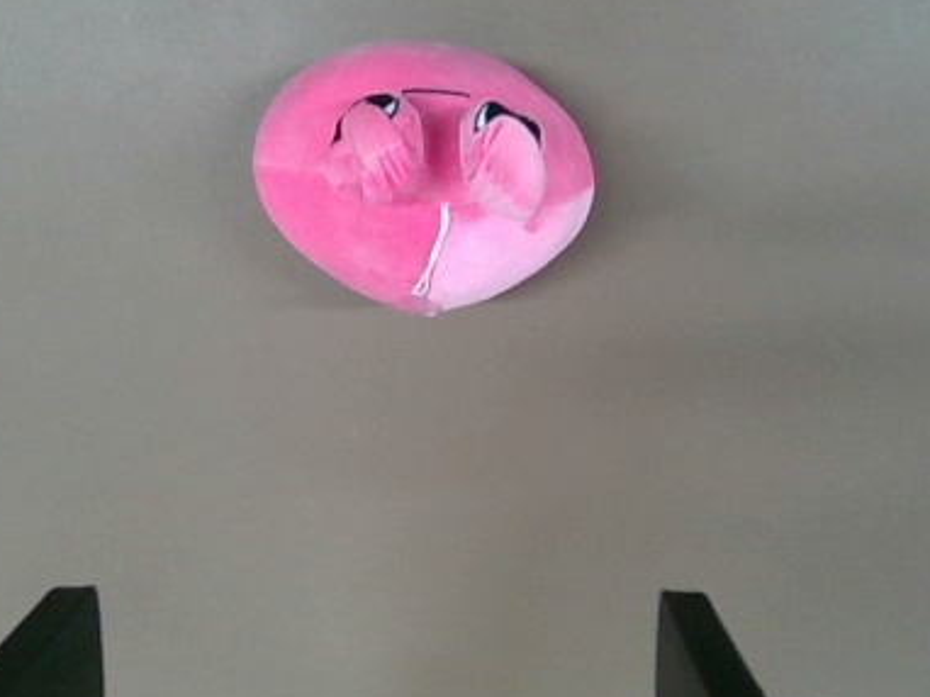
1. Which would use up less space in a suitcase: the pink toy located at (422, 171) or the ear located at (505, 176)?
The ear.
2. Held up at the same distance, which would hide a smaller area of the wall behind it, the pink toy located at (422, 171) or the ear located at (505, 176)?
The ear.
